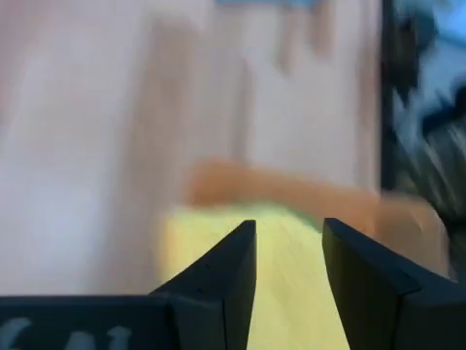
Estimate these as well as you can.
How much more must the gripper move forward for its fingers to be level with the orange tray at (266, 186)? 6.1 inches.
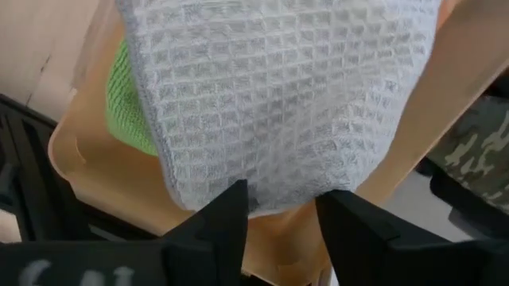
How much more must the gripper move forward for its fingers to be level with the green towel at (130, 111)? 2.1 inches.
